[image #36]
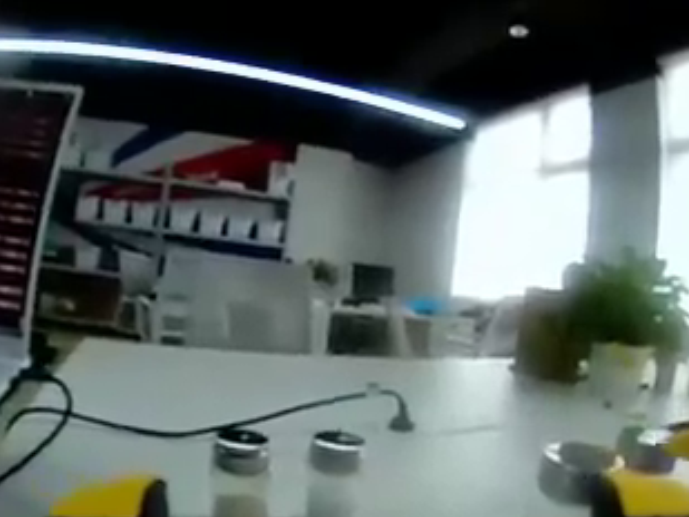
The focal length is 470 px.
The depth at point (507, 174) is 3.89 m.
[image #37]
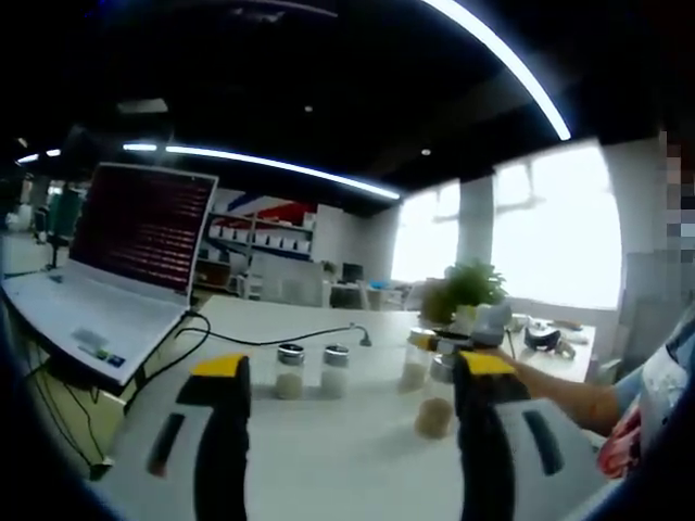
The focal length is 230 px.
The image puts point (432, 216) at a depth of 3.69 m.
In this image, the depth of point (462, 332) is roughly 0.96 m.
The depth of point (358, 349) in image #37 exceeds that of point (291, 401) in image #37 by 0.32 m.
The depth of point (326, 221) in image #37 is 5.41 m.
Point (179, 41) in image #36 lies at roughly 3.54 m from the camera.
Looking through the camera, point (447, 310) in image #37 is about 1.12 m away.
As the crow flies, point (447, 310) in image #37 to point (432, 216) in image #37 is 2.89 m.
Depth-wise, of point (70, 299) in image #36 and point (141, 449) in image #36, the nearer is point (141, 449) in image #36.
